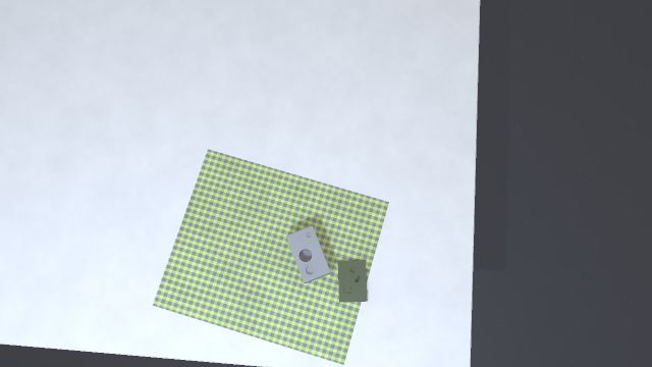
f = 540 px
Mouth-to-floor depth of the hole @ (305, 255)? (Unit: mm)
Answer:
23
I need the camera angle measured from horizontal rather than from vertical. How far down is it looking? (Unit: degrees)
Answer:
78
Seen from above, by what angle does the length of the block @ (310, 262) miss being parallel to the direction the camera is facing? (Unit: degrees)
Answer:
22
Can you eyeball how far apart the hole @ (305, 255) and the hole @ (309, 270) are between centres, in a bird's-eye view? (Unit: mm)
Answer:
29
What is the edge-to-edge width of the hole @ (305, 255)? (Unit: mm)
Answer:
25
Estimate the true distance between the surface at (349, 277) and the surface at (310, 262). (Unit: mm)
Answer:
95
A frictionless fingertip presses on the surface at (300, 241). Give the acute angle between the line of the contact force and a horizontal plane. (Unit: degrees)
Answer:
90
